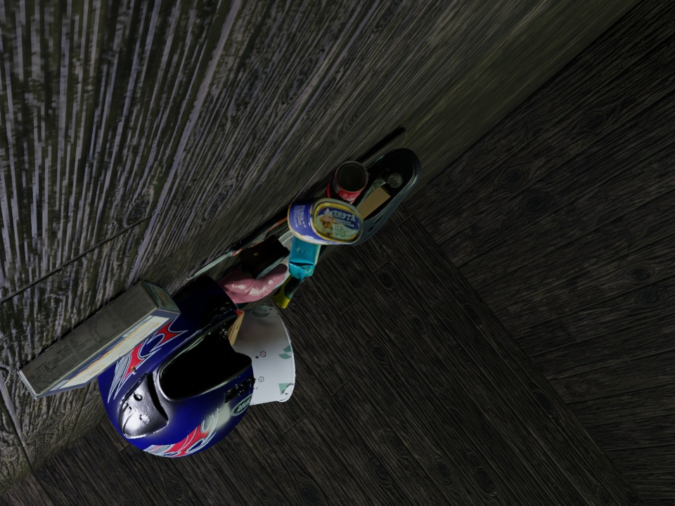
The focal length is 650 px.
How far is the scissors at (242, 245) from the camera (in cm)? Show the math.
Opposite edges: (187, 280), (286, 212)
Physical size parallel to the image plane ≈ 19.1 cm
Size in the image = √((286 − 187)² + (280 − 212)²) = 120 px
Depth = focal length × physical size ÷ size in the image = 650 × 19.1 ÷ 120 = 103.5 cm
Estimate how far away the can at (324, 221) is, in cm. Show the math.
Opposite edges: (287, 221), (362, 221)
Physical size parallel to the image plane ≈ 12.4 cm
Size in the image = 362 − 287 = 75 px
Depth = focal length × physical size ÷ size in the image = 650 × 12.4 ÷ 75 = 107.5 cm
